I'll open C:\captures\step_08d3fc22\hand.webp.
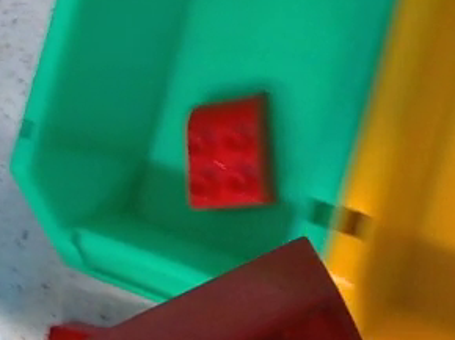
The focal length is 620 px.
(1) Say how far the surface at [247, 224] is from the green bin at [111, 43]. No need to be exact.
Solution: 9 cm
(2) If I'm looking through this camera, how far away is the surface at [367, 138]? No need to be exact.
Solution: 17 cm
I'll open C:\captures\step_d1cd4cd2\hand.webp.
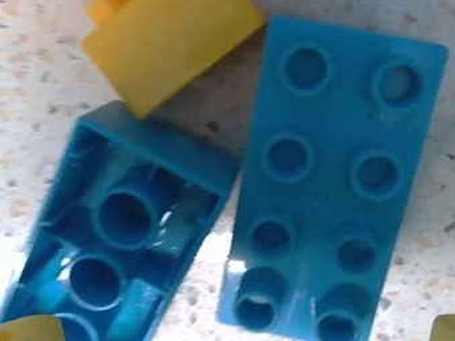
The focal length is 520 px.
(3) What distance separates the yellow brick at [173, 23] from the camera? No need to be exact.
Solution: 10 cm
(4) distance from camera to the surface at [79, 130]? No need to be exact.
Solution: 10 cm
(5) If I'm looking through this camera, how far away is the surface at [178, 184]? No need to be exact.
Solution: 11 cm
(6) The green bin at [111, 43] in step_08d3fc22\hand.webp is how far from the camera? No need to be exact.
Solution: 24 cm
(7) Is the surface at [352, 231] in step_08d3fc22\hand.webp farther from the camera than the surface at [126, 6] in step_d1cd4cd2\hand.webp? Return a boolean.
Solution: true
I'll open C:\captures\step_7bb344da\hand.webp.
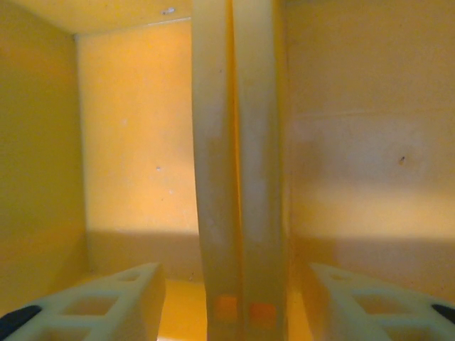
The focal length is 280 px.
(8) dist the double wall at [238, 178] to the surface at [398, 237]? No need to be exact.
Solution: 8 cm
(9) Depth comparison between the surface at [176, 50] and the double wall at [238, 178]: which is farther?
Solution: the surface at [176, 50]
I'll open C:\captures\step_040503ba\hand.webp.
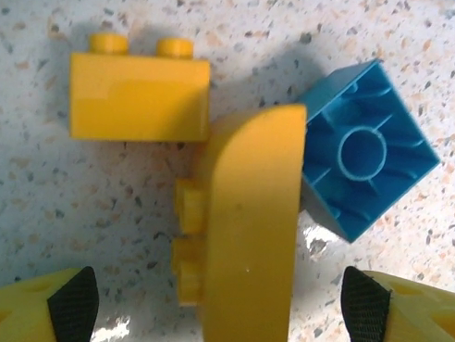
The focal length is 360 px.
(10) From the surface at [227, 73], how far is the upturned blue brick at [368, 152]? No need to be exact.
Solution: 4 cm
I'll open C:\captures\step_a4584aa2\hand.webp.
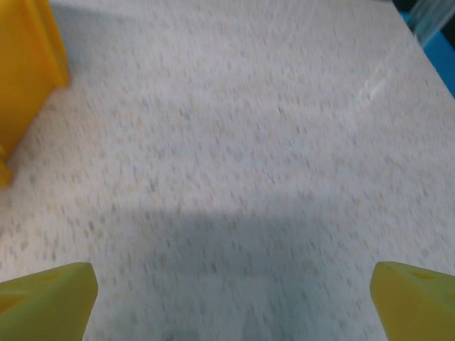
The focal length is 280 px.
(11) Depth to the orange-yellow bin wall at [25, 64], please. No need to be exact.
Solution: 17 cm
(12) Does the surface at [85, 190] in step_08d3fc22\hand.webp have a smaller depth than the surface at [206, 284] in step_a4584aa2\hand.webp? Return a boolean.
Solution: false
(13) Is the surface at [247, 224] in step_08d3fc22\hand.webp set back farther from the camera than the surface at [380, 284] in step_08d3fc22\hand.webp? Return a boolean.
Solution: true
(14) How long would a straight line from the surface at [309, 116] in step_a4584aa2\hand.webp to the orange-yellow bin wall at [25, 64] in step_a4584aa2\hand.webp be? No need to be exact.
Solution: 22 cm
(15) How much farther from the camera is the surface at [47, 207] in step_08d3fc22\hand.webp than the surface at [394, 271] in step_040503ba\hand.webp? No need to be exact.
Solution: 11 cm
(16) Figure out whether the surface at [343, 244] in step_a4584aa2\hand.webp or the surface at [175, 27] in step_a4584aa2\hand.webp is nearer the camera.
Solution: the surface at [343, 244] in step_a4584aa2\hand.webp
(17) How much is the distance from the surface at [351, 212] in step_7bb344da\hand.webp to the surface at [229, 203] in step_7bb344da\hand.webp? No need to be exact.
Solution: 7 cm
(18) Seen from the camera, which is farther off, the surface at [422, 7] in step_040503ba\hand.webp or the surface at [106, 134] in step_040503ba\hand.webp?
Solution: the surface at [422, 7] in step_040503ba\hand.webp
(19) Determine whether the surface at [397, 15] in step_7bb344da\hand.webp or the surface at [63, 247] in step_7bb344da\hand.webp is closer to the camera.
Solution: the surface at [397, 15] in step_7bb344da\hand.webp
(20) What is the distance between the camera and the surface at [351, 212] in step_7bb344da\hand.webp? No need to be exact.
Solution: 13 cm
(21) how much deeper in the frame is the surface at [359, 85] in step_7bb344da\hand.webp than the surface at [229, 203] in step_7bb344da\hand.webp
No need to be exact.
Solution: 4 cm
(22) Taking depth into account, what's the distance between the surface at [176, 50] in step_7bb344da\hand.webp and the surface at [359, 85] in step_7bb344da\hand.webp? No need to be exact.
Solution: 9 cm
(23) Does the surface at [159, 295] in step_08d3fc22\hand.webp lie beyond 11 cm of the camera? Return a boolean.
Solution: true
